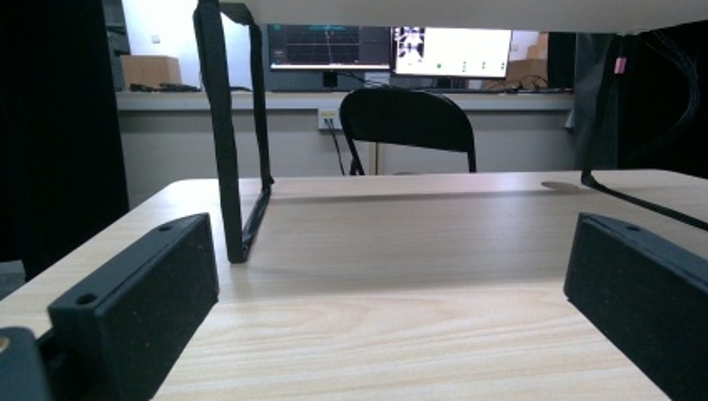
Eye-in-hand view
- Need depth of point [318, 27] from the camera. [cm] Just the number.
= 178
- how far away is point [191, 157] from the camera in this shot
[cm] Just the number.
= 156
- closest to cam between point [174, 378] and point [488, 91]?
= point [174, 378]
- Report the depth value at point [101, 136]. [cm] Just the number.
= 123
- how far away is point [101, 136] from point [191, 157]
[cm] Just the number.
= 37
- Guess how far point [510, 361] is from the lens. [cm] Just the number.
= 22
